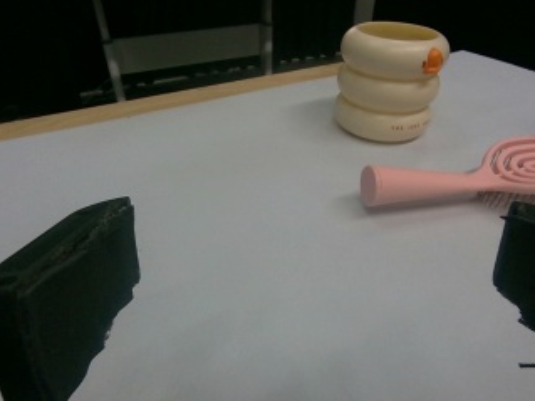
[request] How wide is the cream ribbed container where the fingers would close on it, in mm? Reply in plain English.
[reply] The width of the cream ribbed container is 97 mm.
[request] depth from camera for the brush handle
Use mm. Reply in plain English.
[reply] The brush handle is at a depth of 264 mm.
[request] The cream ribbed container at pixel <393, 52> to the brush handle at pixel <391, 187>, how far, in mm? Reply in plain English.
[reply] A string stretched from the cream ribbed container at pixel <393, 52> to the brush handle at pixel <391, 187> would measure 134 mm.
